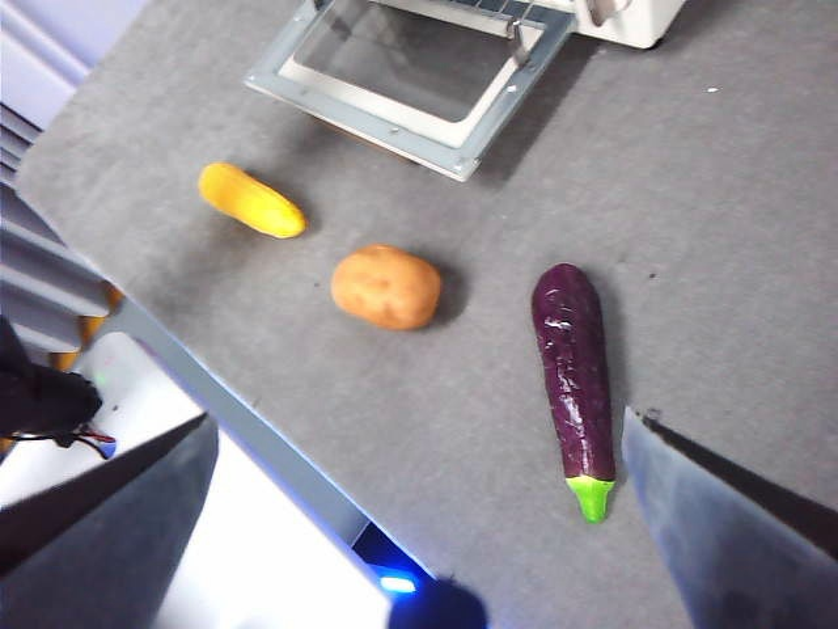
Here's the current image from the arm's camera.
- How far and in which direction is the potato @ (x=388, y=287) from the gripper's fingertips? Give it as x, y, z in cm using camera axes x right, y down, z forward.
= (-3.0, -4.4, 29.7)
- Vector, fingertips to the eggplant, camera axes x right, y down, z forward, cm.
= (9.1, -3.4, 25.9)
